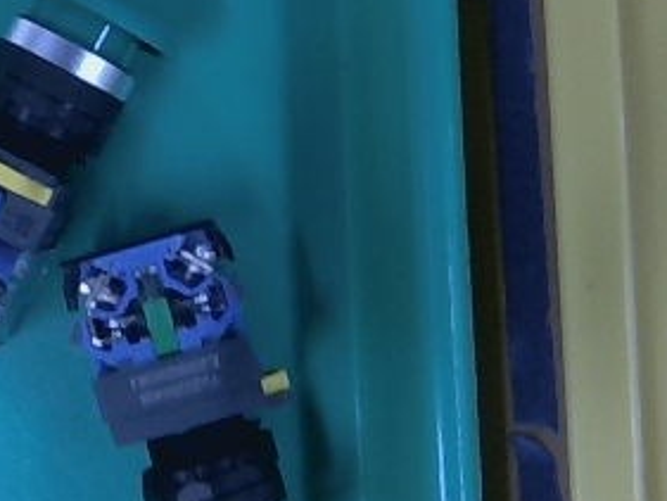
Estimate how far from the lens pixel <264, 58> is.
24.3 cm

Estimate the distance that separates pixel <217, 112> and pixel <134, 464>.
8.1 cm

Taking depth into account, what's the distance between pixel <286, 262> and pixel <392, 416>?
4.0 cm

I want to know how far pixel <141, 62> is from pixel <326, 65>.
4.1 cm

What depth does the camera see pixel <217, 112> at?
24.2 cm

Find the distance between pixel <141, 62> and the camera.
23.9 cm

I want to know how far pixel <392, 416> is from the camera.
23.9 cm

